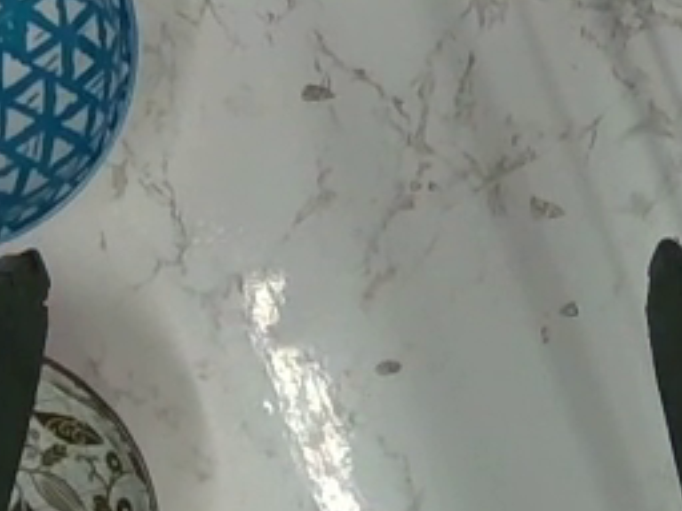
> What is the distance between the camera and the surface at [273, 299]? (in centimetres) A rough figure will do.
The surface at [273, 299] sits 35 cm from the camera.
> What is the distance between the camera and the surface at [107, 174]? (in centimetres) A rough figure will do.
The surface at [107, 174] sits 35 cm from the camera.
> What is the distance between the camera and the surface at [638, 288]? (in centimetres) A rough figure will do.
The surface at [638, 288] sits 35 cm from the camera.
